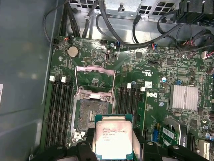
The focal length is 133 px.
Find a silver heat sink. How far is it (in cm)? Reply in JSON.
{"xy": [184, 97], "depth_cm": 23.0}
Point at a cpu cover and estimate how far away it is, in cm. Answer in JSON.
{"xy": [96, 68], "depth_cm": 24.6}
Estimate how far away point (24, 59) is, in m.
0.18
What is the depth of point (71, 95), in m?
0.24
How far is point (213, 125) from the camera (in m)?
0.23
